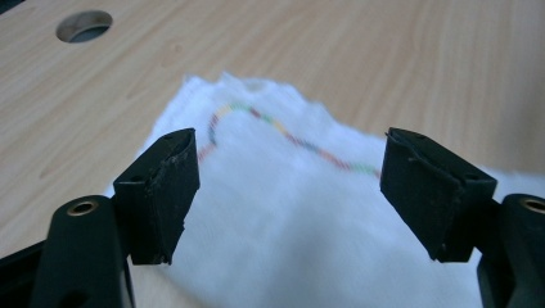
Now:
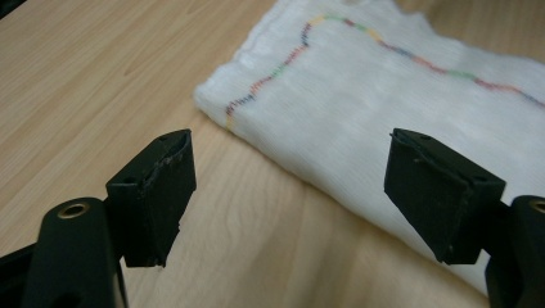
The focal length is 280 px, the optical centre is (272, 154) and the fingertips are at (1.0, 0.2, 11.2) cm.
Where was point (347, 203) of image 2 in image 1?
out of view
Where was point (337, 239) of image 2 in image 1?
out of view
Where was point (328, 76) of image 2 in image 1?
[239, 185]
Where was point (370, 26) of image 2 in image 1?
[276, 116]
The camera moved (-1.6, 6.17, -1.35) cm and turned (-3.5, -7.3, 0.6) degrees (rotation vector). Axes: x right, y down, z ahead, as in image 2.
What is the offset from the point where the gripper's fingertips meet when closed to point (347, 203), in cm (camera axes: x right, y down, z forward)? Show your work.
Match in image 1: out of view, so can't triangulate
Depth by eye ≈ 14.1 cm
Right of the camera = (x - centre x) · depth / focal length = (347 - 272) · 14.1 / 280 = 3.8 cm
Down from the camera = (y - centre y) · depth / focal length = (203 - 154) · 14.1 / 280 = 2.5 cm
From the fingertips = (right, down, depth) - fingertips = (3.8, 2.5, 14.1) - (1.0, 0.2, 11.2) = (2.8, 2.3, 2.9) cm
Between the fingers? no
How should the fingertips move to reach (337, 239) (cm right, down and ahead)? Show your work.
Match in image 1: out of view, so can't triangulate
Depth by eye ≈ 13.4 cm
Right of the camera = (x - centre x) · depth / focal length = (337 - 272) · 13.4 / 280 = 3.1 cm
Down from the camera = (y - centre y) · depth / focal length = (239 - 154) · 13.4 / 280 = 4.1 cm
From the fingertips = (right, down, depth) - fingertips = (3.1, 4.1, 13.4) - (1.0, 0.2, 11.2) = (2.1, 3.9, 2.2) cm
Between the fingers? no
